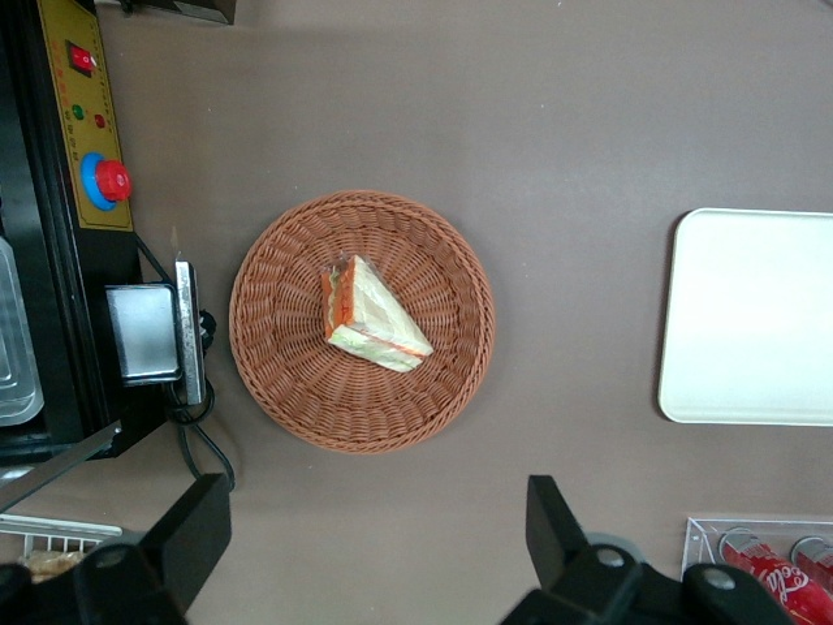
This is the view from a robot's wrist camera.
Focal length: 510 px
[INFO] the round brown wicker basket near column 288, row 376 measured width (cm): 28.9
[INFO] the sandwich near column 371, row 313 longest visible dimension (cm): 13.7
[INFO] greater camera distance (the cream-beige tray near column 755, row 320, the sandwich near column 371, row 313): cream-beige tray
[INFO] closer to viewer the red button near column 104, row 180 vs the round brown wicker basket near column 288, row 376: red button
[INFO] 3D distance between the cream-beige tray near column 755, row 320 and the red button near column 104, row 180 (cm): 75.3
